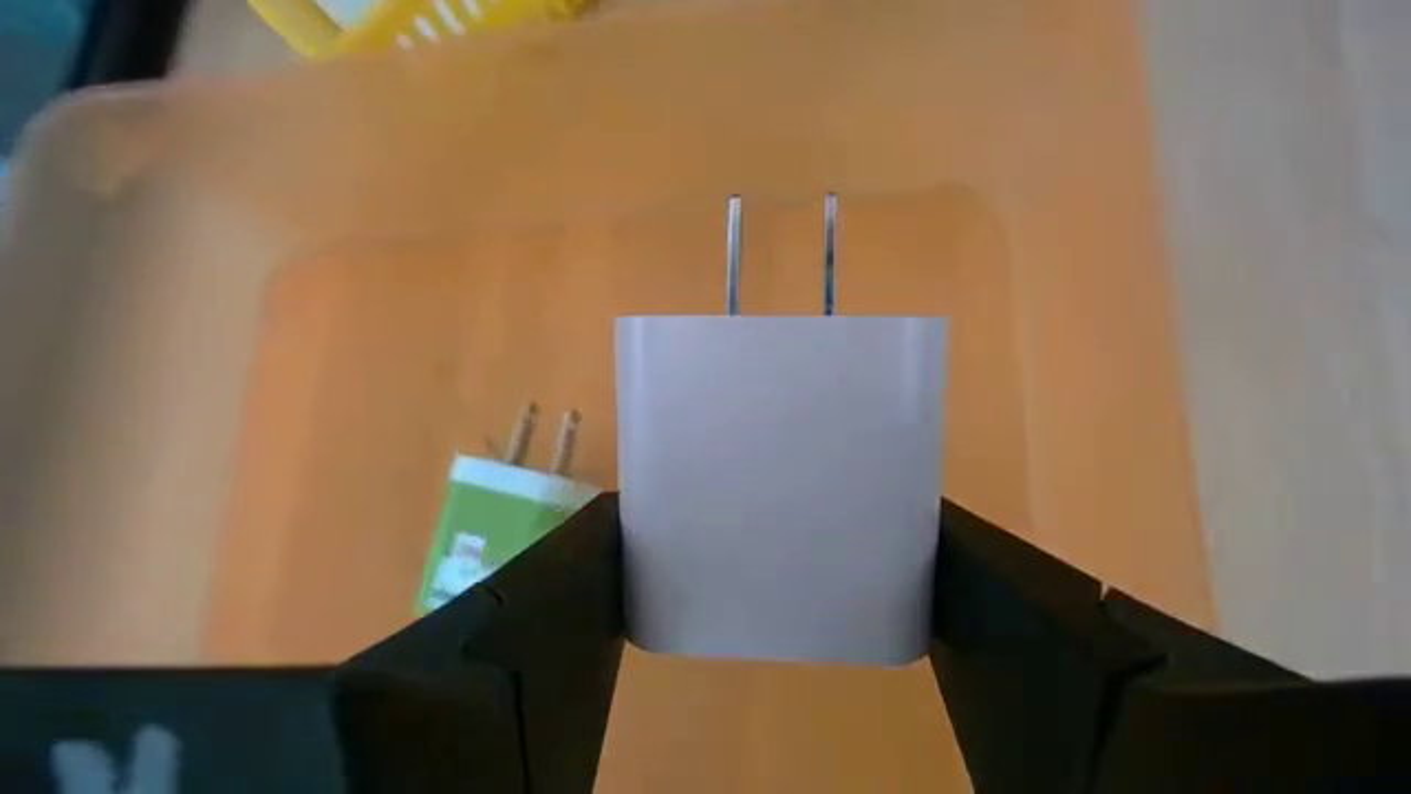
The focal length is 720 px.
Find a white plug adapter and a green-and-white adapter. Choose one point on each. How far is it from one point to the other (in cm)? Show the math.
White plug adapter: pixel (777, 473), depth ~ 8.4 cm
Green-and-white adapter: pixel (490, 530), depth ~ 15.9 cm
Offset in the image plane ~ 6.1 cm
Depth offset = 15.9 - 8.4 = 7.5 cm
Distance = sqrt(offset in the image plane**2 + depth offset**2) = sqrt(6.1**2 + 7.5**2) = 9.7 cm
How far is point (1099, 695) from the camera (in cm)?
6.1
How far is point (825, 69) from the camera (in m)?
0.154
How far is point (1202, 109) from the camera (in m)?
0.177
